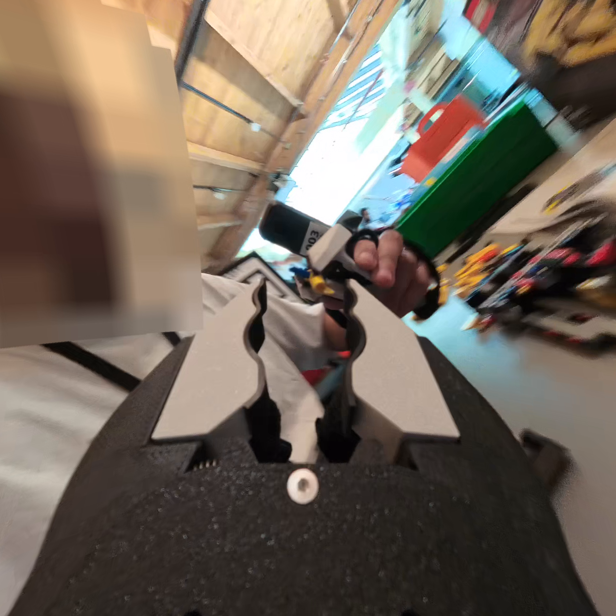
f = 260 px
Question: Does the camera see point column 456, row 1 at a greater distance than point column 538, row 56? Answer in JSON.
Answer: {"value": true}

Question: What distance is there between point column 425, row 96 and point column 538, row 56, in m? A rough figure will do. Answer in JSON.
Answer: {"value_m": 6.3}

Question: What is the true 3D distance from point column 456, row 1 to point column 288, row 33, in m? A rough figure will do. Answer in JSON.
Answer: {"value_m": 2.7}

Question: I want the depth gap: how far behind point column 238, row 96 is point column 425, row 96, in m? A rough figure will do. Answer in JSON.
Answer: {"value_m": 1.4}

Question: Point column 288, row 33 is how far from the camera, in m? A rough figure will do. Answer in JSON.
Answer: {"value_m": 3.5}

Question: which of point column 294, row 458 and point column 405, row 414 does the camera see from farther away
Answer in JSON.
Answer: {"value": "point column 294, row 458"}

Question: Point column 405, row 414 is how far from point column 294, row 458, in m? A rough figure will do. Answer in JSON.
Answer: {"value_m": 0.3}

